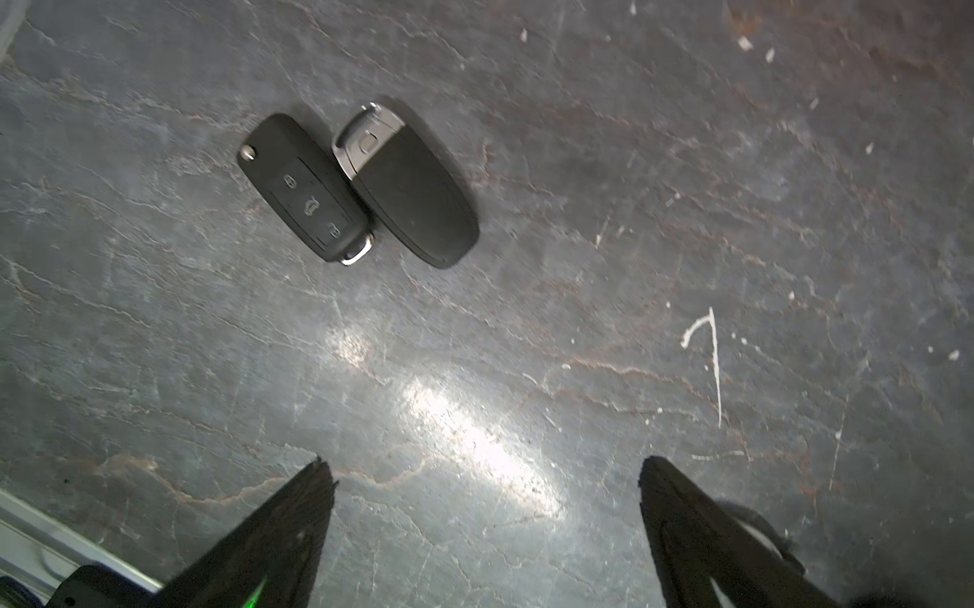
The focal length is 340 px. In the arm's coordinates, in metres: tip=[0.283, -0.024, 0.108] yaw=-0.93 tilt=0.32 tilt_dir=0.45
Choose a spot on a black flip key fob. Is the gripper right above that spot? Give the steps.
Black flip key fob: at (292, 172)
Where the gripper would land: (475, 358)
Error right in the picture ≈ -0.082 m
Error up in the picture ≈ 0.091 m
Picture right, in the arm's axes = (cos(yaw), sin(yaw)) = (cos(-0.93), sin(-0.93)) = (0.598, -0.802)
Picture up, in the arm's axes = (-sin(yaw), cos(yaw)) = (0.802, 0.598)
Move = error right * picture right + error up * picture up = -0.082 * (0.598, -0.802) + 0.091 * (0.802, 0.598) = (0.024, 0.120) m
Goal = tip + move = (0.283, -0.024) + (0.024, 0.120) = (0.307, 0.096) m
Distance to move = sqrt(0.024^2 + 0.120^2) = 0.122 m
Lined up (within 0.02 m)? 0.122 >= 0.02, so no
